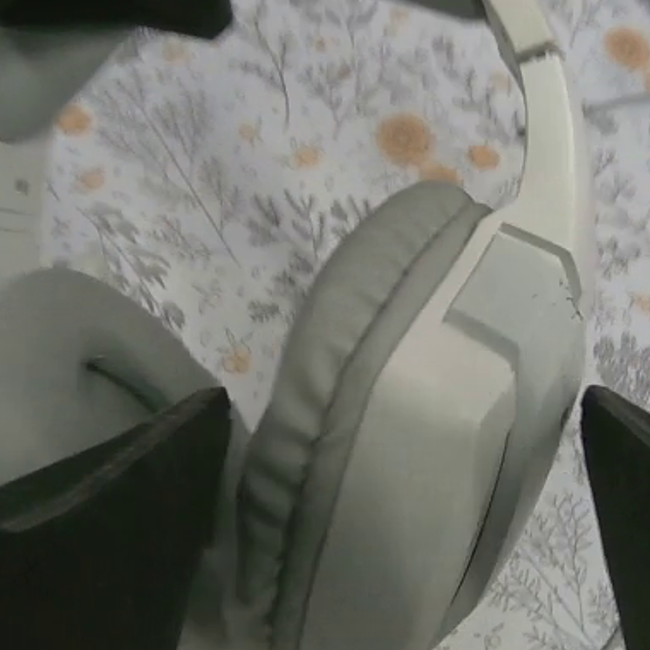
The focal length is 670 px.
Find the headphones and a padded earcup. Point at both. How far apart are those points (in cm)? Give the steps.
Headphones: at (387, 476), depth ≈ 12.0 cm
Padded earcup: at (387, 267), depth ≈ 12.9 cm
Offset across the image ≈ 3.8 cm
Depth offset = 12.9 - 12.0 = 0.9 cm
Straight-line distance = sqrt(offset across the image^2 + depth offset^2) = sqrt(3.8^2 + 0.9^2) = 3.9 cm
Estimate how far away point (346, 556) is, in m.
0.125
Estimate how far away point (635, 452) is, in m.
0.114
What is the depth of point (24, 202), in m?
0.202
